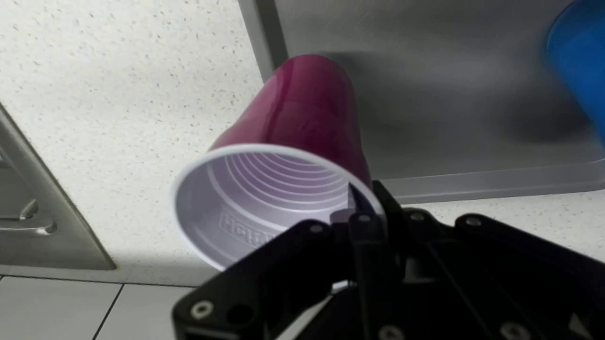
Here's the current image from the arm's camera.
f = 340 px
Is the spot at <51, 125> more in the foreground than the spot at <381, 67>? no
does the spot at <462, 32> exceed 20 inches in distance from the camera no
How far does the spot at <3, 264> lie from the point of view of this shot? around 20.5 inches
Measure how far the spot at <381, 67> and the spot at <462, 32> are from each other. around 2.3 inches
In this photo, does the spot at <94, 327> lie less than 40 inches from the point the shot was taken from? yes
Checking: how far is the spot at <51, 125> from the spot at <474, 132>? around 15.3 inches
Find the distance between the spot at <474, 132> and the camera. around 11.4 inches
